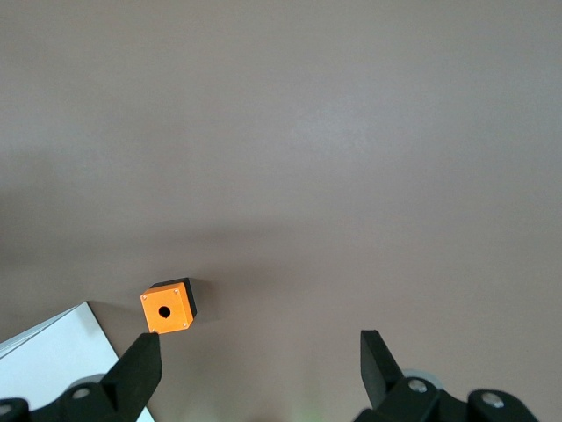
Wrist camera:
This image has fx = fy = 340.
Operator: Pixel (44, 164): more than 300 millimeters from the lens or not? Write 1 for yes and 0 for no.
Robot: 1
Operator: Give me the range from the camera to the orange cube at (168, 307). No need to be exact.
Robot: 602 millimeters
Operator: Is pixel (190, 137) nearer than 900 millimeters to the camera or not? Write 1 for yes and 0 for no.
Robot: 1
